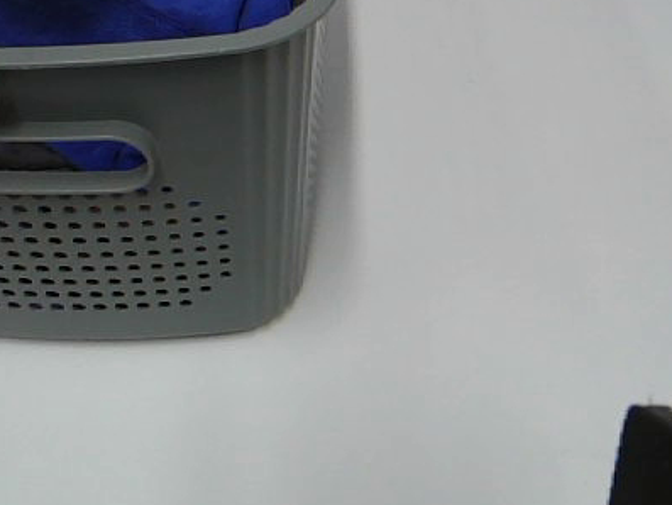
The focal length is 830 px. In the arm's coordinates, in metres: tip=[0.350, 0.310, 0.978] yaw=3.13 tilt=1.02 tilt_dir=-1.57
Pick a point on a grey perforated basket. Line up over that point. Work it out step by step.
Grey perforated basket: pixel (71, 243)
Where the gripper would land: below the picture
Gap right in the picture ≈ -0.090 m
Gap up in the picture ≈ 0.173 m
Picture right, in the arm's axes = (cos(yaw), sin(yaw)) = (cos(3.13), sin(3.13)) = (-1.000, 0.012)
Picture up, in the arm's axes = (-sin(yaw), cos(yaw)) = (-0.012, -1.000)
Move = gap right · picture right + gap up · picture up = -0.090 · (-1.000, 0.012) + 0.173 · (-0.012, -1.000) = (0.088, -0.174) m
Target = tip + move = (0.350, 0.310) + (0.088, -0.174) = (0.438, 0.136) m
Length of the move = √(0.088² + (-0.174)²) = 0.195 m
Lined up before the move (within 0.02 m)? 0.195 ≥ 0.02, so no
